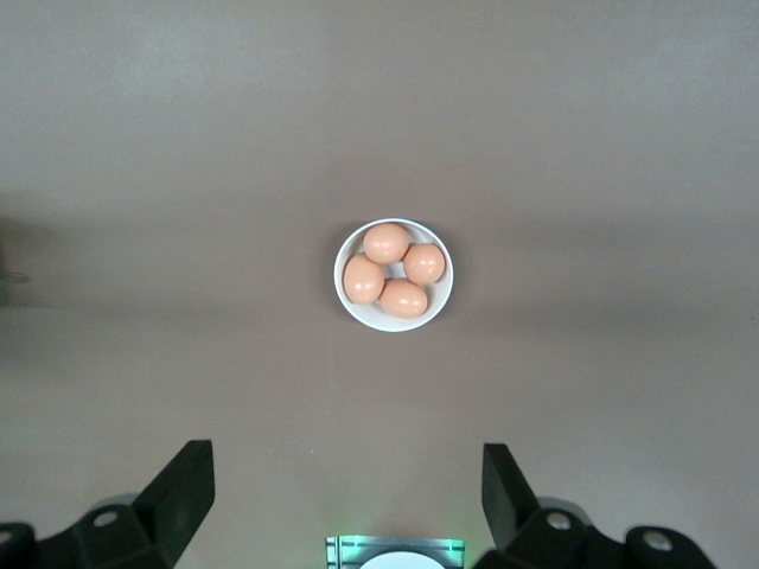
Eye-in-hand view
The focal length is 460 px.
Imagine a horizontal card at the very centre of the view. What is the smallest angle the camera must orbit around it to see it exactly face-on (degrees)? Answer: 20
